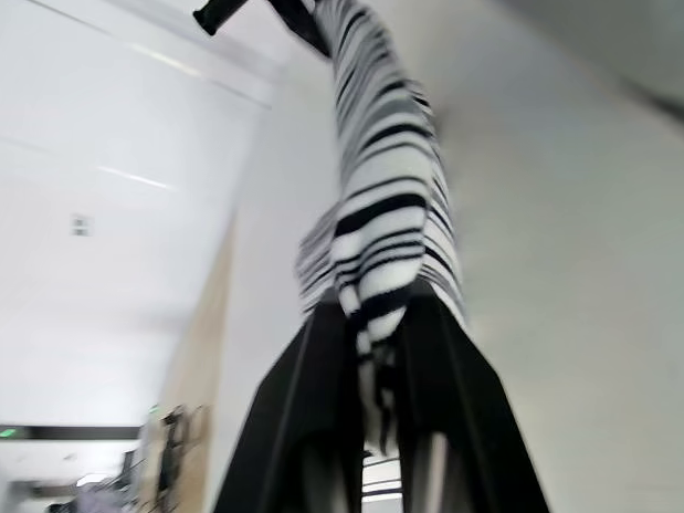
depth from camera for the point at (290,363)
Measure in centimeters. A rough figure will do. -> 6
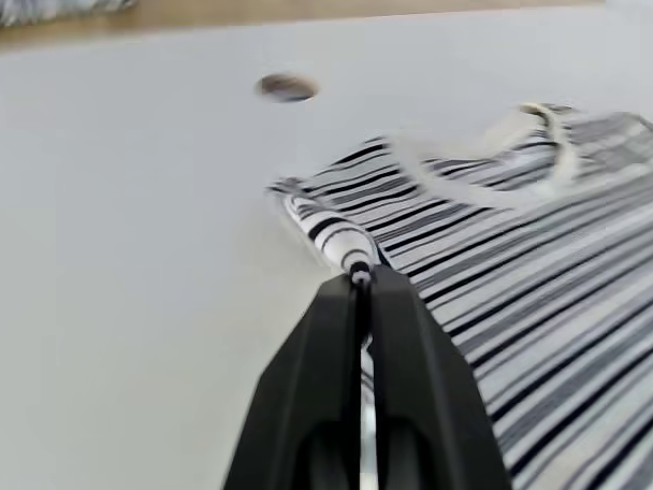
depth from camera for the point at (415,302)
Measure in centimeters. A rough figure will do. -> 7
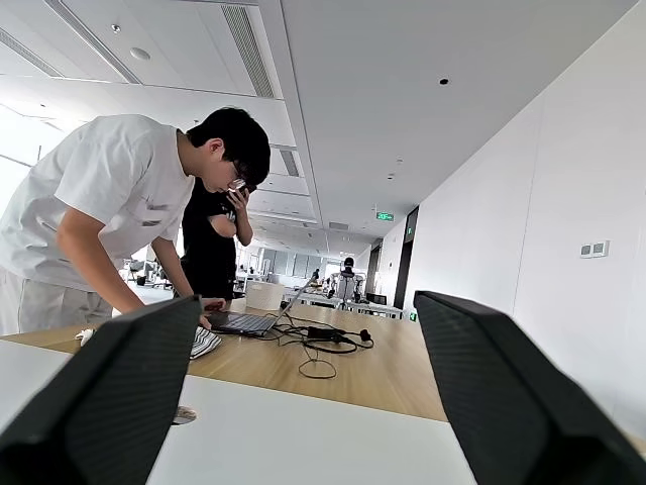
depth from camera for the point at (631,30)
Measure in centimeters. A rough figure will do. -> 122
